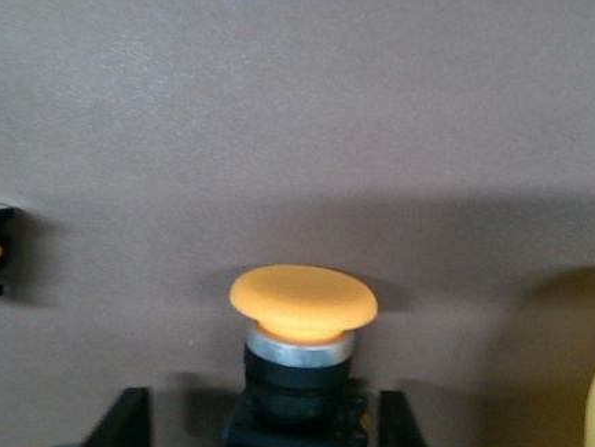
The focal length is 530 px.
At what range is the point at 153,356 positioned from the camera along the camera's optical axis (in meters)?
0.171

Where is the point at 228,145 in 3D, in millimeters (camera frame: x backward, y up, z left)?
(-160, 23, 21)

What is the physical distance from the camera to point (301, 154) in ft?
0.518

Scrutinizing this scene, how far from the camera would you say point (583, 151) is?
0.489 ft

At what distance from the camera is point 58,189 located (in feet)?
0.548

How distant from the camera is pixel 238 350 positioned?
6.62 inches

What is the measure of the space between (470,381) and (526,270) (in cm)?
3.8

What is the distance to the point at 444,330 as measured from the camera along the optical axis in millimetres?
160

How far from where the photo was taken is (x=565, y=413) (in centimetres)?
15.8

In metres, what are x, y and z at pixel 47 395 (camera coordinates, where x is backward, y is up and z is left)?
(-0.177, -0.057, 0.083)

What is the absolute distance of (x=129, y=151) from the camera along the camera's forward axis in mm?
163

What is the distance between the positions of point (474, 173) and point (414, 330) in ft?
0.164

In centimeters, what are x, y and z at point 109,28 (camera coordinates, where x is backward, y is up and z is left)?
(-15.9, 5.8, 5.6)

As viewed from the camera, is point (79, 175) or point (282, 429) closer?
point (282, 429)

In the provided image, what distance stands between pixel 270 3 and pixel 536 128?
84 mm

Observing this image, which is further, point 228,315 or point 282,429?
point 228,315

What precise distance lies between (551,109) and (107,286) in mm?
144

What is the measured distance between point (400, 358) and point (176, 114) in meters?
0.100

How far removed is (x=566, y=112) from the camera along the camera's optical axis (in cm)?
14.8

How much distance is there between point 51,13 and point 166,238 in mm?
76
